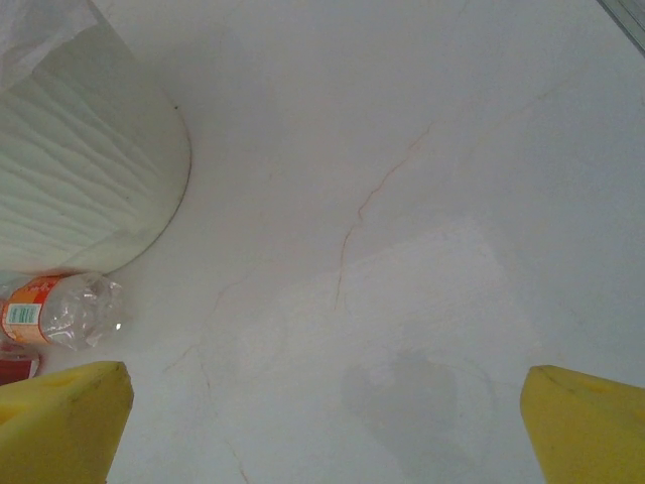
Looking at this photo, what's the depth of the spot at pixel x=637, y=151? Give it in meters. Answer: roughly 0.309 metres
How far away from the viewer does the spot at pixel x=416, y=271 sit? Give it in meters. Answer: roughly 0.318 metres
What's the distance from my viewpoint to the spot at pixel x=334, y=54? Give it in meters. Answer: roughly 0.396 metres
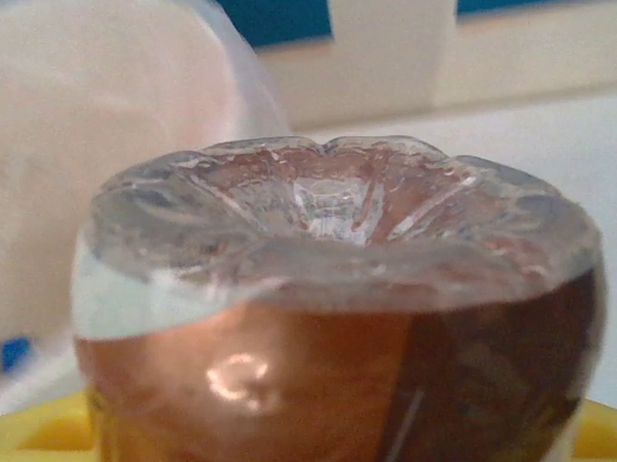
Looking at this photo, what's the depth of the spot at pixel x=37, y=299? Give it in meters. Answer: roughly 0.386 metres
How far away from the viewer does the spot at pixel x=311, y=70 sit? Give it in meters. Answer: roughly 0.512 metres
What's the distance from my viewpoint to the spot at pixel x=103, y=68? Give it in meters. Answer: roughly 0.319 metres
